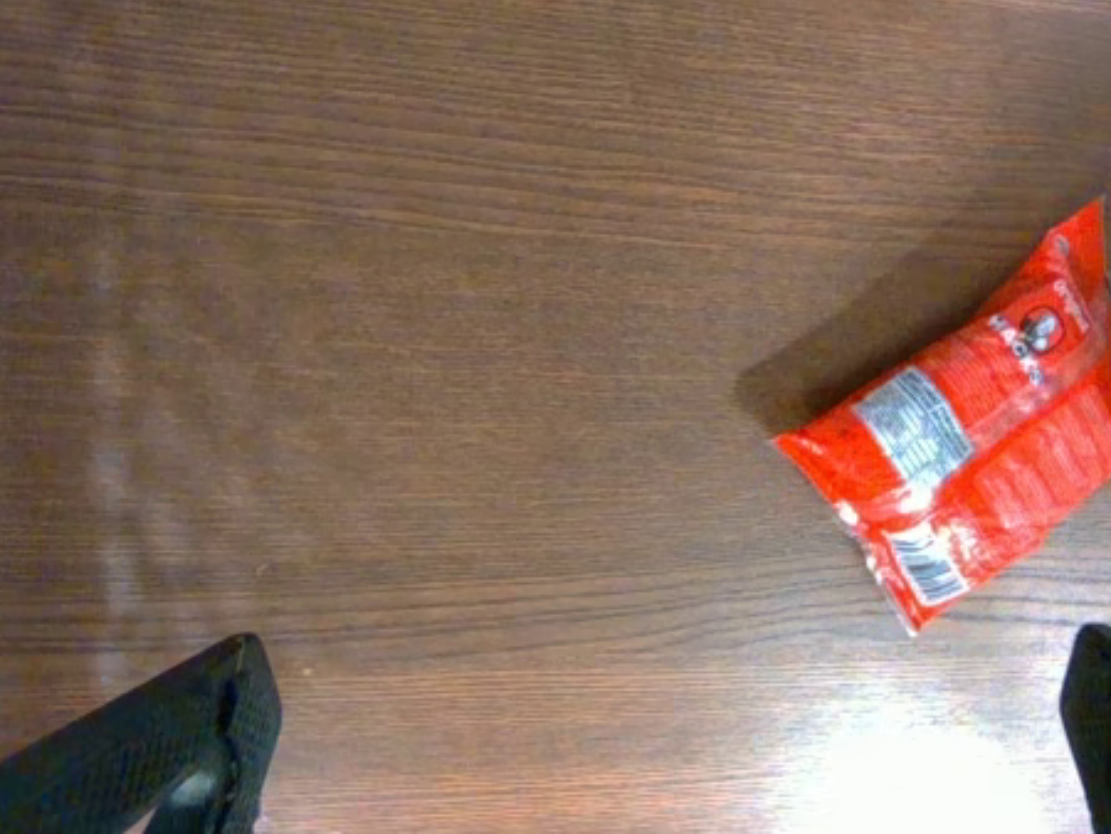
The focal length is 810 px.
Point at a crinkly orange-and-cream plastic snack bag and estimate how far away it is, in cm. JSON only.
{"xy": [978, 440], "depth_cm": 31.3}
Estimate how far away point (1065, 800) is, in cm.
38.8
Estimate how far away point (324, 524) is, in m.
0.309
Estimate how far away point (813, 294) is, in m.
0.334
